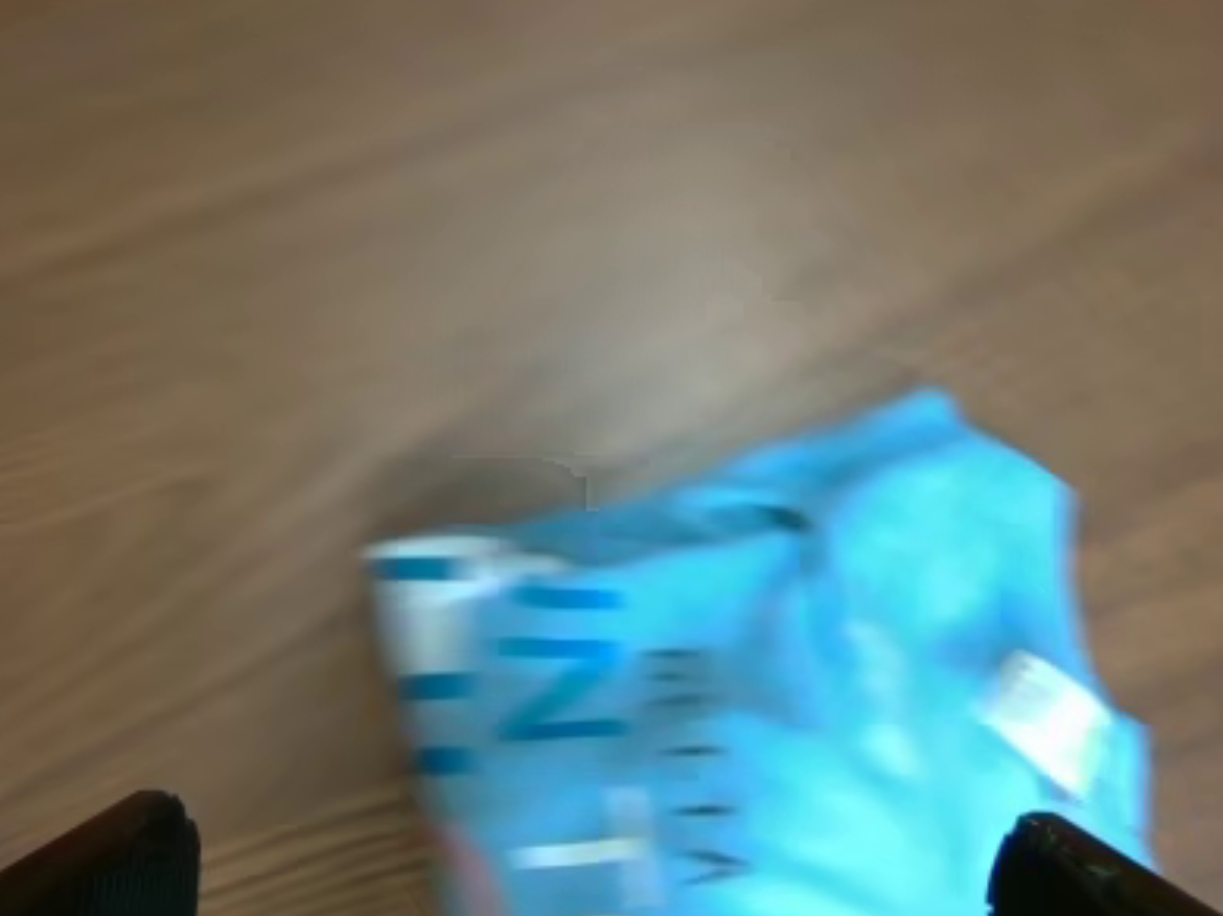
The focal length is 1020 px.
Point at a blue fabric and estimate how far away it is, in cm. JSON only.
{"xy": [729, 788], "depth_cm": 28.8}
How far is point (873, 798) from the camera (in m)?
0.294
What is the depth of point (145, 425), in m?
0.348
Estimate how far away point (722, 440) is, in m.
0.354
